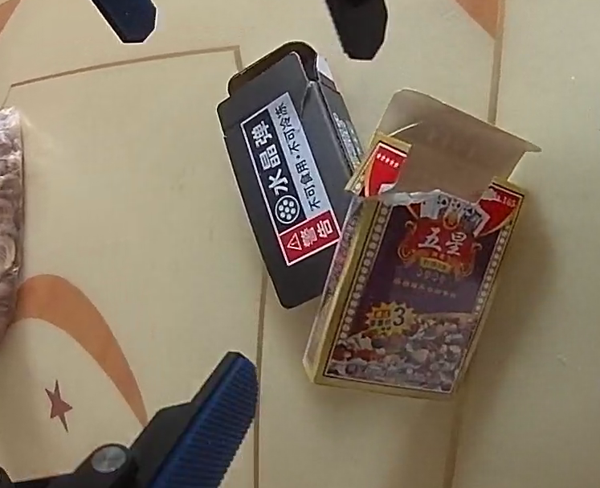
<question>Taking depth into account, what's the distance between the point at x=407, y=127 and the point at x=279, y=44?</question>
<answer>11.9 centimeters</answer>
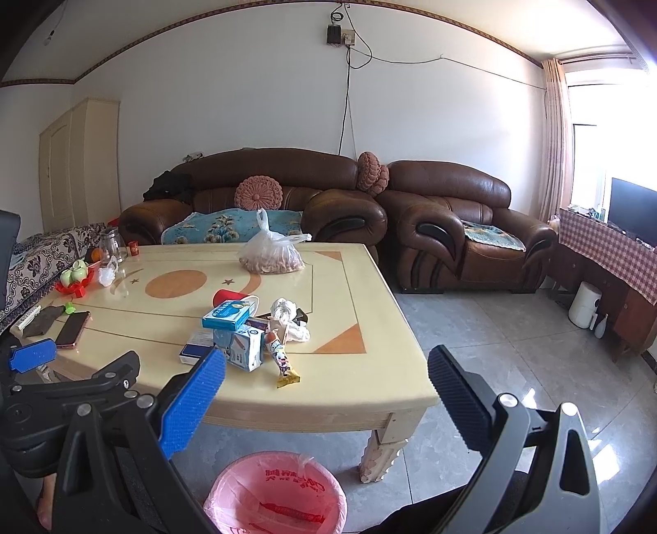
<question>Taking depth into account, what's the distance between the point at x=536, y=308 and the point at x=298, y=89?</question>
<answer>268.2 centimeters</answer>
